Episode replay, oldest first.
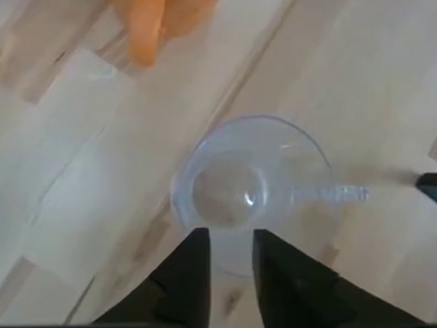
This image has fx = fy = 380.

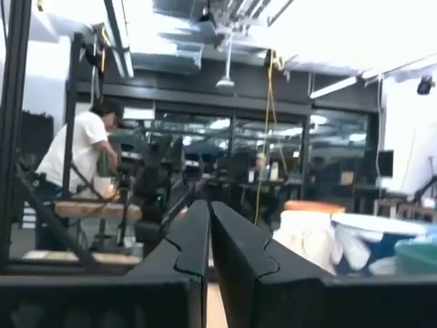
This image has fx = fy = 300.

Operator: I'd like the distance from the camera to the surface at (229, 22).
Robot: 2.559 m
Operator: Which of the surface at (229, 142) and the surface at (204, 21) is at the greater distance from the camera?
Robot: The surface at (229, 142)
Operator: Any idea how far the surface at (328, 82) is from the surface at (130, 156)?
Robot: 4.237 m
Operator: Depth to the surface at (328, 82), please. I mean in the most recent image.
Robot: 4.313 m
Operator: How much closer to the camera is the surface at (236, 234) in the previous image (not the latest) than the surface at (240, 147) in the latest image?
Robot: 3.923 m
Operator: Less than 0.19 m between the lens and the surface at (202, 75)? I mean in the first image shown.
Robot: No
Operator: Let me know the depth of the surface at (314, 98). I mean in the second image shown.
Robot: 4.296 m
